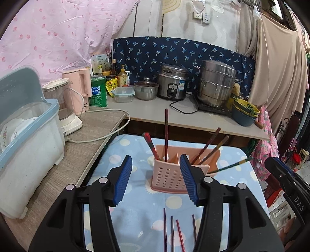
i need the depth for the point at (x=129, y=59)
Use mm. 1017 mm
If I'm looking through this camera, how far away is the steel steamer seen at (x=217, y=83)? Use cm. 67.8 cm
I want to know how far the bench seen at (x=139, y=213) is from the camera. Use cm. 26.5 cm
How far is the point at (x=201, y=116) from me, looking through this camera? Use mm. 734 mm
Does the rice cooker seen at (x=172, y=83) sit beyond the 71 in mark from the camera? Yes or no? No
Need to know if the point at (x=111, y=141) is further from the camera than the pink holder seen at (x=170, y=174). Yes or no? Yes
